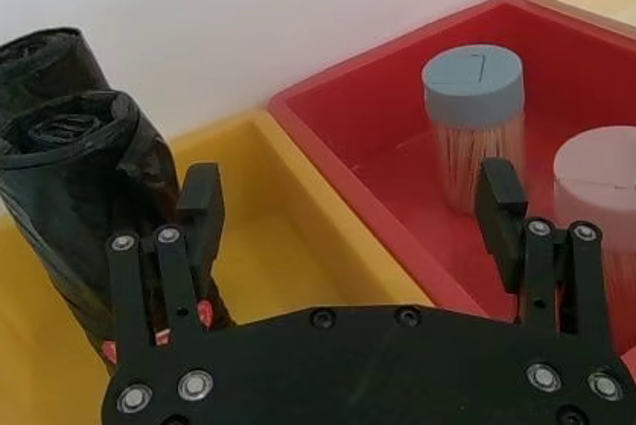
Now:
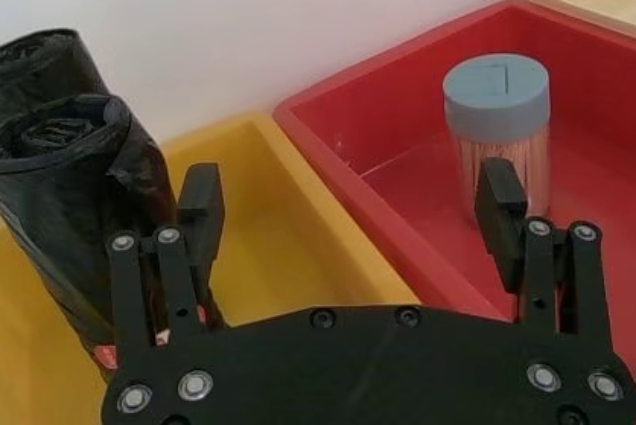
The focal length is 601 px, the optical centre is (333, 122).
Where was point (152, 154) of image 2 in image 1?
[160, 149]
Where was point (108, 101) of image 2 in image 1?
[116, 97]
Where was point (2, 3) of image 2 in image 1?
[3, 3]
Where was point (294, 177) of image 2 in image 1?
[295, 174]
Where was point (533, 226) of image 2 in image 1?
on the gripper
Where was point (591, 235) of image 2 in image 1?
on the gripper
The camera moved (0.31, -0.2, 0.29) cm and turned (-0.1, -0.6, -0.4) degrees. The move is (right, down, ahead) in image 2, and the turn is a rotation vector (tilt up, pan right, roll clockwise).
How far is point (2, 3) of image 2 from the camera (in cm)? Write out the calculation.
In image 1: (3, 3)
Lens distortion: small
Without the rotation = (3, 3) rotated by (0.1, 0.6, 0.4) degrees = (12, 0)
Shift in x = 12 - 2 = 10 px
Pixels from centre = 12 - 333 = -321 px
Depth = (focal length * move right - pixels from centre * move ahead) / shift = (601 * 0.31 - (-321) * 0.29) / 10 = (186.31 - (-93.09)) / 10 = 279.4 / 10 = 27.9 cm
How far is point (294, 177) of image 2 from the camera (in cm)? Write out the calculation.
In image 1: (295, 174)
Lens distortion: small
Without the rotation = (295, 174) rotated by (0.1, 0.6, 0.4) degrees = (301, 173)
Shift in x = 301 - 294 = 7 px, too small to triangulate
Estimated depth ~ 29.2 cm
